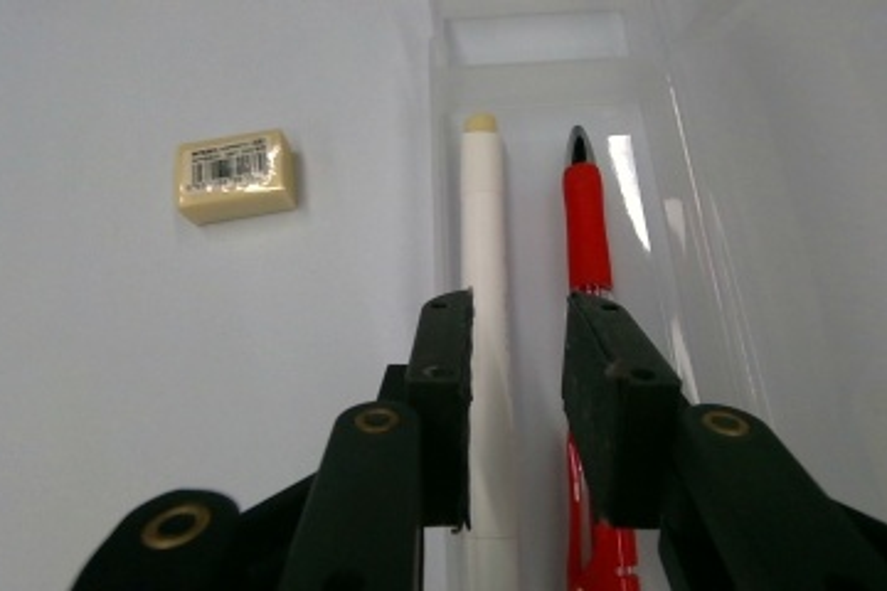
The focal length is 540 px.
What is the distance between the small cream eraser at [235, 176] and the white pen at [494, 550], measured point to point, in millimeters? 126 mm
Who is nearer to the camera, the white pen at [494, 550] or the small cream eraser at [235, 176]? The white pen
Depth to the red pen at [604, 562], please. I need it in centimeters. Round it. 12 cm
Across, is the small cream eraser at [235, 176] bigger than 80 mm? No
